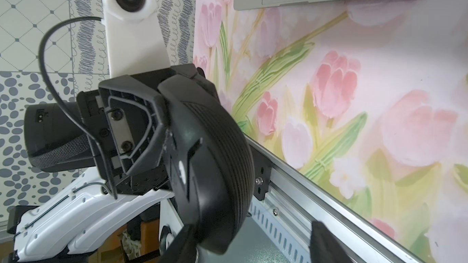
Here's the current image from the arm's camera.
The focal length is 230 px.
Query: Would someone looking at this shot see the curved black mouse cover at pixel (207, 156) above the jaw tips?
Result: yes
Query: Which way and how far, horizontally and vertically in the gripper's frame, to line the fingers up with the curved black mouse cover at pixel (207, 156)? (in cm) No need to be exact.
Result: left 2, up 3
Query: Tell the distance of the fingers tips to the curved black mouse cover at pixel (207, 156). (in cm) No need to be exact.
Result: 4
